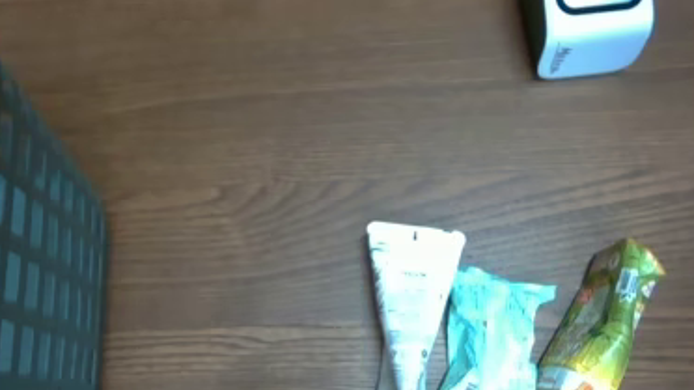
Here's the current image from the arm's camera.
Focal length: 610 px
Question: What is the distance between the camera and the spot at pixel column 321, row 0? Answer in centimetres.
Answer: 59.4

Question: Which of these is closer to the viewer: the spot at pixel column 13, row 234 or the spot at pixel column 360, row 254?
Answer: spot at pixel column 13, row 234

Question: Work out how far the spot at pixel column 256, row 236 is from the camera's viewpoint. Answer in centimetres.
Answer: 51.4

Question: depth of the spot at pixel column 551, row 111
Answer in centimetres.
Answer: 54.9

Question: How far is the spot at pixel column 551, row 111 from the spot at pixel column 360, row 254? Answer in centimetres.
Answer: 21.5

Question: Calculate the distance from the spot at pixel column 256, row 236 to the spot at pixel column 282, row 28. Answer in centimetres.
Answer: 20.5

Question: Which sits in front relative to the camera, the spot at pixel column 282, row 28 or the spot at pixel column 36, row 346?
Answer: spot at pixel column 36, row 346

